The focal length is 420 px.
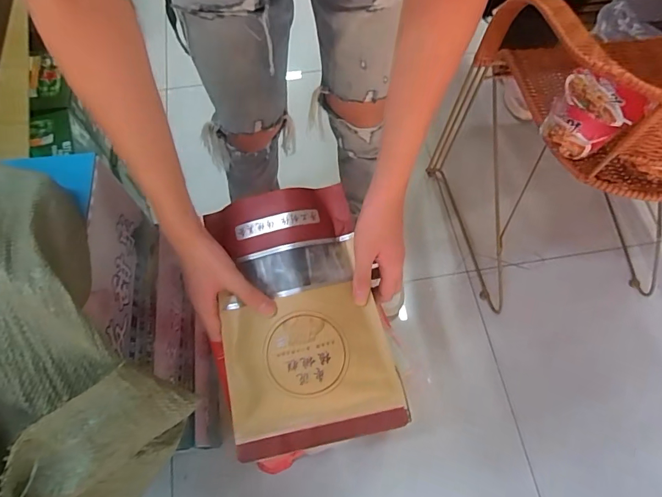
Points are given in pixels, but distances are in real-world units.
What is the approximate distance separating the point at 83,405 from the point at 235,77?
18.93 inches

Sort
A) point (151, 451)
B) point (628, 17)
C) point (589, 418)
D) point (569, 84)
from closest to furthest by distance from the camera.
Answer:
point (151, 451) → point (569, 84) → point (589, 418) → point (628, 17)

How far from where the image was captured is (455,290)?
3.731 feet

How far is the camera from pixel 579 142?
2.387 ft

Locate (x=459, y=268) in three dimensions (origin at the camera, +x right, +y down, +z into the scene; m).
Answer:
(0.350, 0.053, 1.153)

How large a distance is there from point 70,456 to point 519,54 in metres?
1.039

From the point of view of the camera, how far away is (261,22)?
55.2 centimetres

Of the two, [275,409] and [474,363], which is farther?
[474,363]

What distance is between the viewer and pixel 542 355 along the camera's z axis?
104.4 cm

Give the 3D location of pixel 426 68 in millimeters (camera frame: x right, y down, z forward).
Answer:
(90, -169, 400)

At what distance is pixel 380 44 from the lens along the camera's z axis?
1.973ft

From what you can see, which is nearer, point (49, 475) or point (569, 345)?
point (49, 475)

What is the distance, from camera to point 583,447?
970 millimetres

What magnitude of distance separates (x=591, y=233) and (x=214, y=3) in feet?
3.639

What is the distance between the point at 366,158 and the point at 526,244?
0.584 m

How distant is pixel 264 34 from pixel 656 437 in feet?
3.776

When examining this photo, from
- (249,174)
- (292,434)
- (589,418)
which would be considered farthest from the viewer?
(589,418)

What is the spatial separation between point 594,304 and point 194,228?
1061 millimetres

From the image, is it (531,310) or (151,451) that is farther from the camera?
(531,310)

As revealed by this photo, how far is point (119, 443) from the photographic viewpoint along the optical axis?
0.372 meters

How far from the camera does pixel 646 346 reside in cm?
104.0

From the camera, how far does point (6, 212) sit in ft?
1.300

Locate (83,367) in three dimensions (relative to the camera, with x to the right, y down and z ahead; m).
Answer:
(-0.226, 0.109, 0.388)
